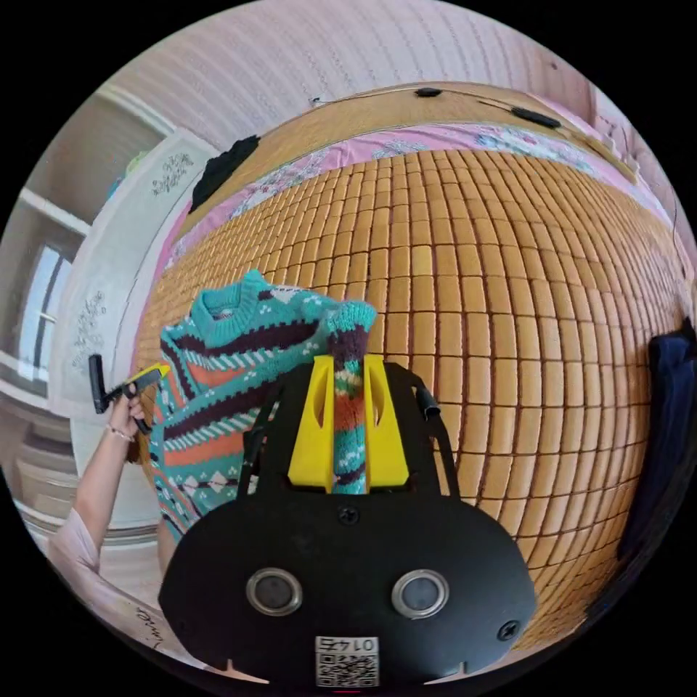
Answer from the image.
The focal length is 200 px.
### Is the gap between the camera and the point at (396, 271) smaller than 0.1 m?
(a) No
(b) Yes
a

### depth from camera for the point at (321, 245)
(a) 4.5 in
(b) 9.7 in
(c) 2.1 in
b

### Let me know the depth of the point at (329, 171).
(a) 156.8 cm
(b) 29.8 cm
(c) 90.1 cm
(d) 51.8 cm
b

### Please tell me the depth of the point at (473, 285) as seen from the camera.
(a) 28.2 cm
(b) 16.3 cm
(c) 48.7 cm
b

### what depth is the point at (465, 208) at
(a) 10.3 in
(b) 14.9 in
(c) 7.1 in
c

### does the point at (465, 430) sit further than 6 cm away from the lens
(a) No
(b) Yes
b

